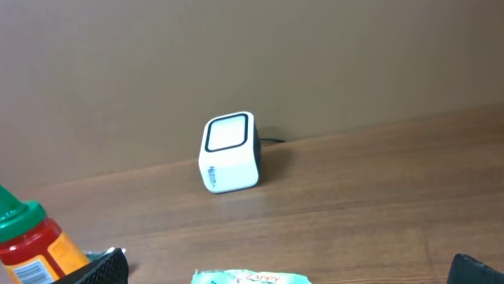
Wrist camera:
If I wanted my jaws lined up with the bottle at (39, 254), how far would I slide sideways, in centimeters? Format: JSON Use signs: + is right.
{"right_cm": -20.0}
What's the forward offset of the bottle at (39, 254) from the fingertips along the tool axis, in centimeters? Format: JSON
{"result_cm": 13.1}
